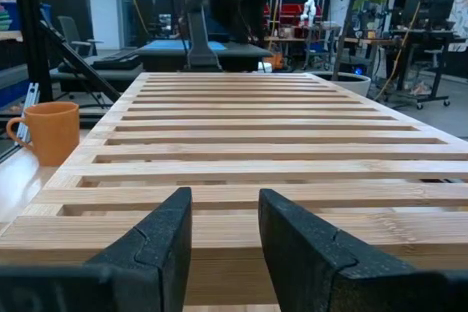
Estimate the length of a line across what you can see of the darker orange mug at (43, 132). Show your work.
Physical size ≈ 11.8 cm
Edge pixels: (43, 103), (43, 166)
Size in the image = 166 − 103 = 63 px
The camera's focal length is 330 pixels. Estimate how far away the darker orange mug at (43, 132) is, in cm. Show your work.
Depth = focal length × physical size ÷ size in the image = 330 × 11.8 ÷ 63 = 61.8 cm
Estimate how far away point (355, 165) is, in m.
0.177
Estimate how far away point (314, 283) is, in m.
0.071
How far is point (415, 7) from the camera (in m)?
4.454
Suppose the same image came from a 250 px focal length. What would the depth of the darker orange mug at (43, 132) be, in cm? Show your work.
Depth = focal length × physical size ÷ size in the image = 250 × 11.8 ÷ 63 = 46.8 cm
